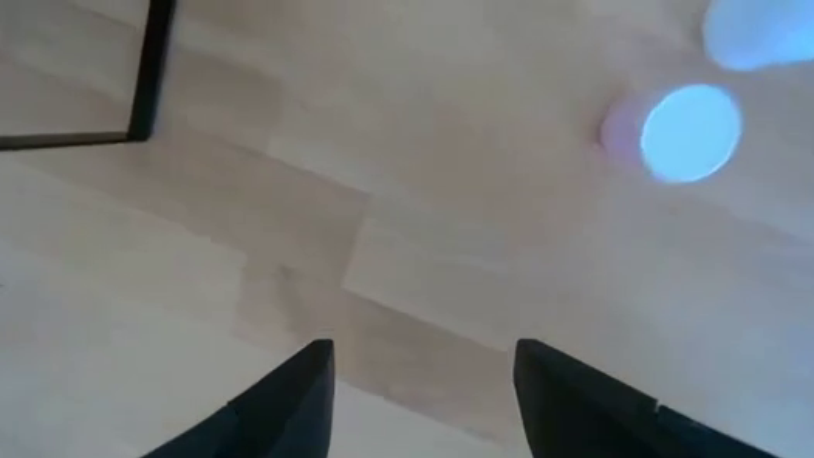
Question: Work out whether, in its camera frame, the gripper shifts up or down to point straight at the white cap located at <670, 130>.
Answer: Up

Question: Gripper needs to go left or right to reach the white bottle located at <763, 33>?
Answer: Right

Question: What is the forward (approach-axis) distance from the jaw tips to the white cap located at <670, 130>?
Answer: 5.5 cm

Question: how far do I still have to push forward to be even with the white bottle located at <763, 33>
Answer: 7.8 cm

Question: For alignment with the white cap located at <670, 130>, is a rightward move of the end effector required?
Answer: Yes

